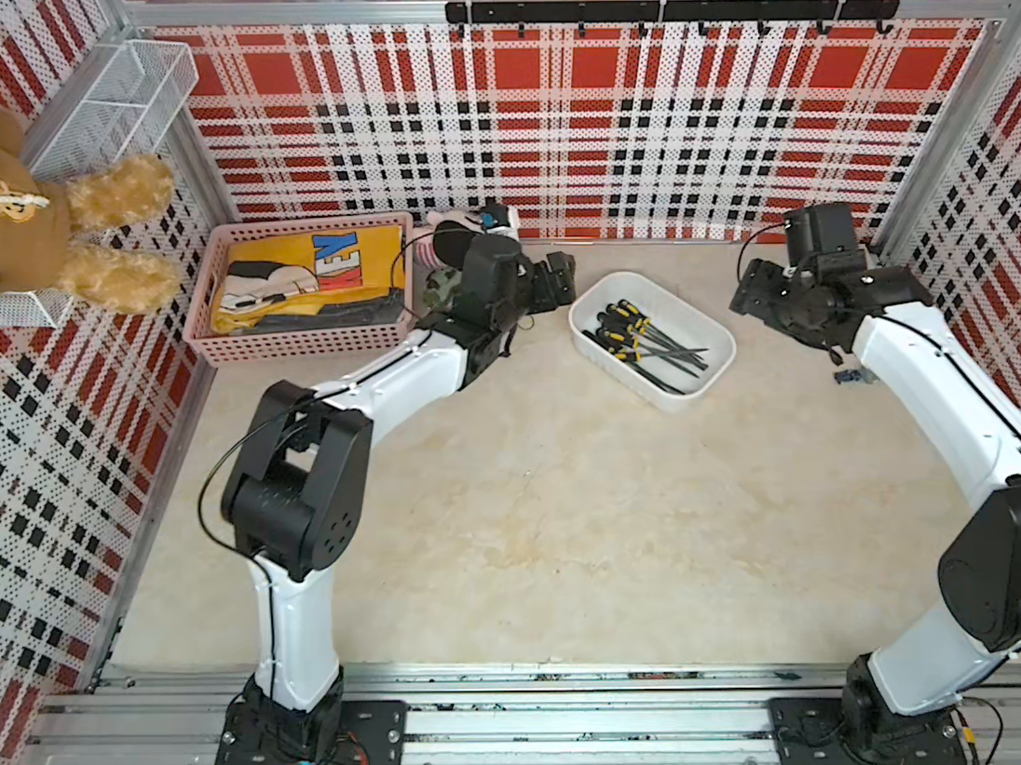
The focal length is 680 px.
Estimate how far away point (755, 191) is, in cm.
121.4
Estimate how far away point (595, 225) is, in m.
1.280
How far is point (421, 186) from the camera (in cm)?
120.0
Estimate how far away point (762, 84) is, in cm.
104.0
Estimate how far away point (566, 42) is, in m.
0.980
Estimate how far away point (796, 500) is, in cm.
93.8
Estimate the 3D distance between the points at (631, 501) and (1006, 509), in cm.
53.4
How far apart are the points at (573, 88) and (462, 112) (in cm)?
17.8
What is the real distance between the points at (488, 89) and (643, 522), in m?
0.673
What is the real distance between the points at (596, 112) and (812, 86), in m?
0.330
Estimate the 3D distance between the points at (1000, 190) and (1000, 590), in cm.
73.5
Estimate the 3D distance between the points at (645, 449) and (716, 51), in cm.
59.1
